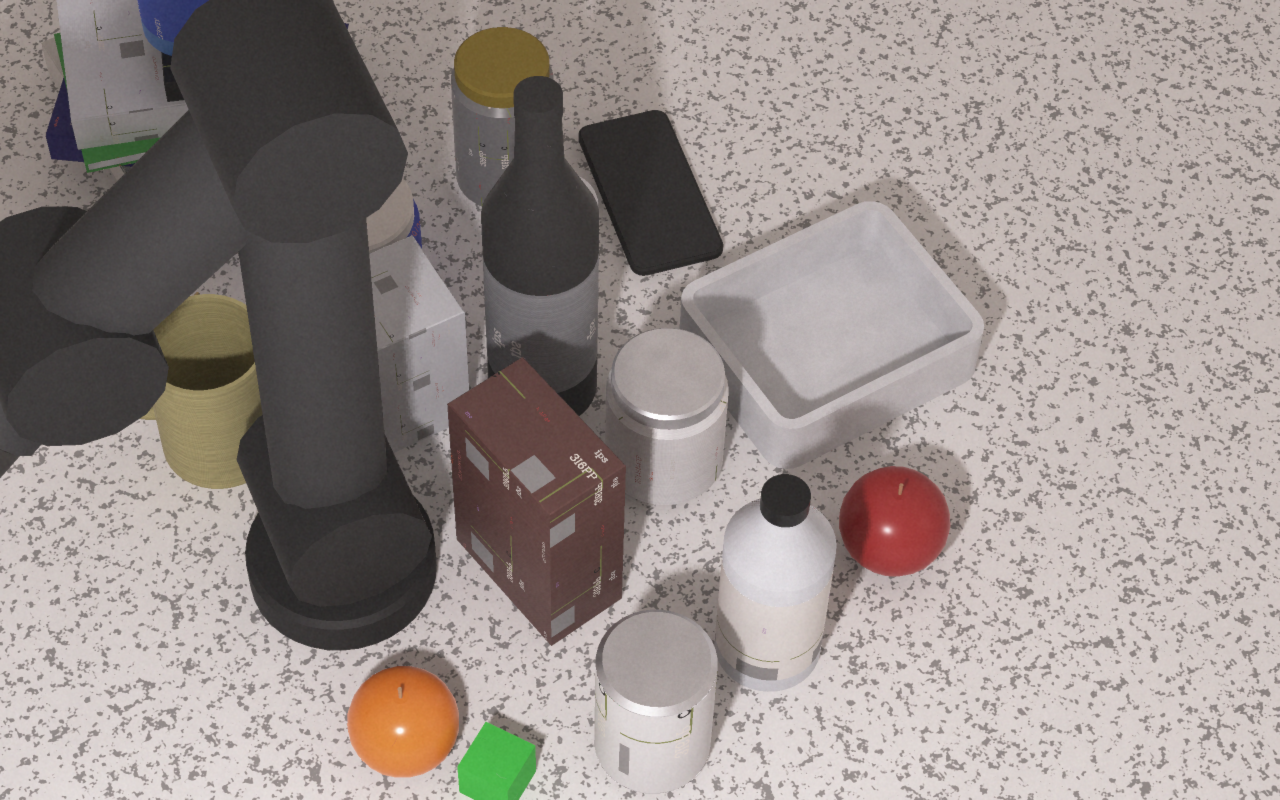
* **camera range to pixel 62,337 (feet):** 4.7
* **the cube located at 496,765 observed depth (feet):** 5.2
* **pixel 1182,460 camera distance (feet):** 5.9
* **the jar located at 490,103 depth (from camera) (feet):** 5.9
* **pixel 25,64 vs pixel 661,337 nearer:** pixel 661,337
* **camera-to-can located at 654,700 distance (feet):** 5.1
